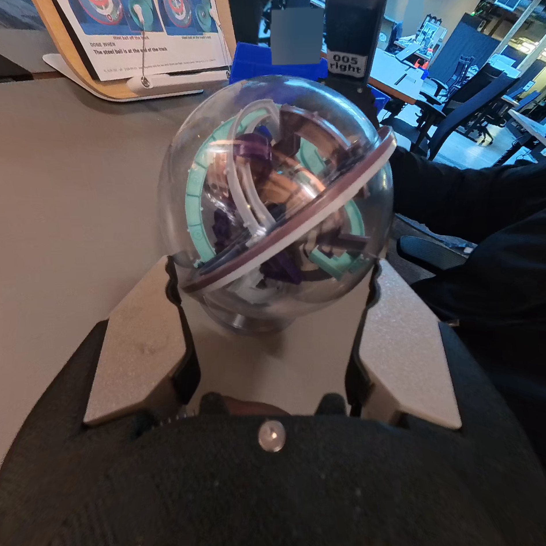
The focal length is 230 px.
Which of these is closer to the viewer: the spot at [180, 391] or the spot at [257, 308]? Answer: the spot at [180, 391]
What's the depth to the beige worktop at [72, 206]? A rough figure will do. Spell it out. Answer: two hundred thirty-nine millimetres
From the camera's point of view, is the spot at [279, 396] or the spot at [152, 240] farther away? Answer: the spot at [152, 240]
